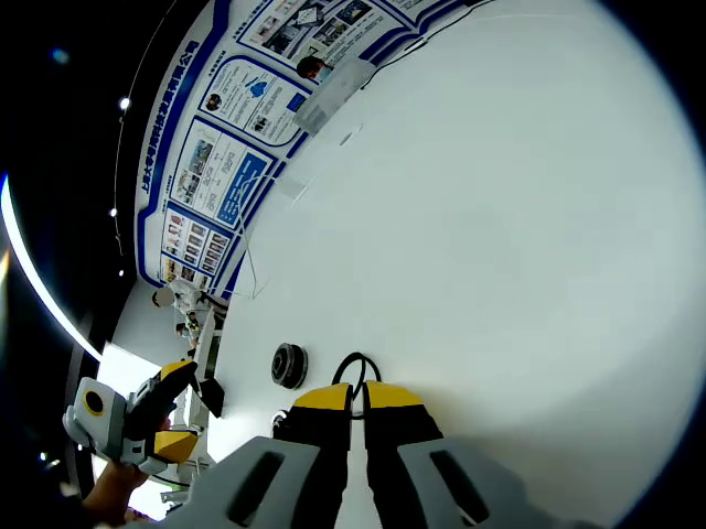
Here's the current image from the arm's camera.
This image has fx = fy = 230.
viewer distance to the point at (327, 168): 44.7 centimetres
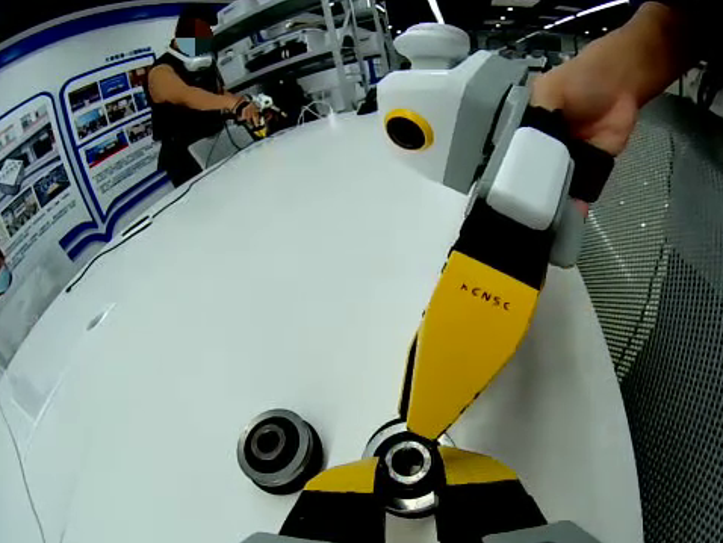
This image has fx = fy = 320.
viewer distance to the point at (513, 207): 8.7 centimetres
